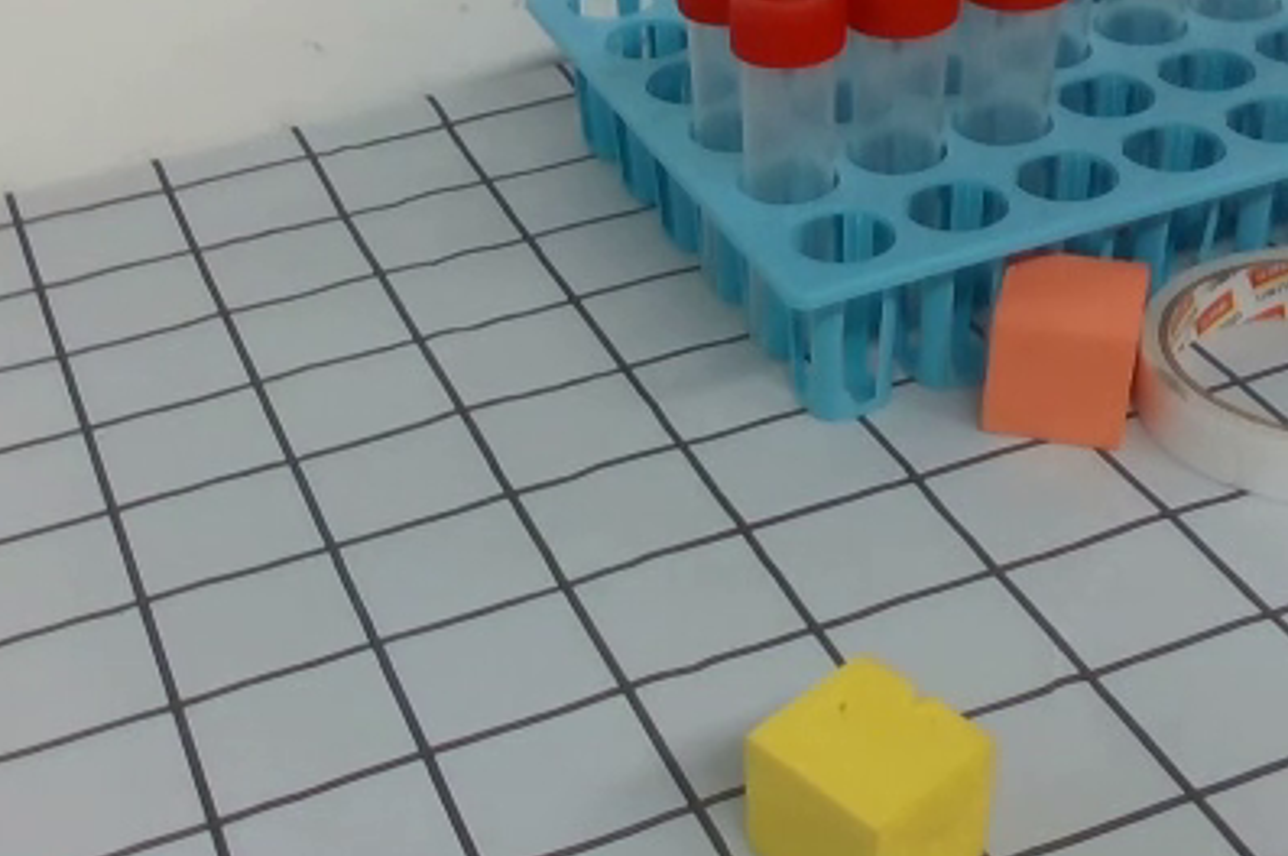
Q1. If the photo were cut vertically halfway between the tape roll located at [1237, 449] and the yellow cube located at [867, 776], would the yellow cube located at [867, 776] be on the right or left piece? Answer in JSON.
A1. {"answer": "left"}

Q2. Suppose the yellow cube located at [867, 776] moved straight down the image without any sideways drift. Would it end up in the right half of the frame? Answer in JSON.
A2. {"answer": "yes"}

